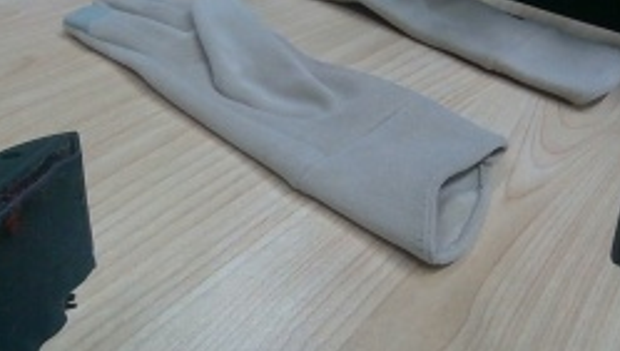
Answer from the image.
> Camera-wise, the spot at 237,314 or the spot at 280,23, which is closer? Tell me briefly.
the spot at 237,314
> Am I right that the spot at 46,163 is closer to the camera than the spot at 125,250, or not? (yes/no)
Yes
> What is the true 3D distance from the spot at 280,23 to the spot at 237,314? Tell me briefly.
Estimated: 22.2 cm.
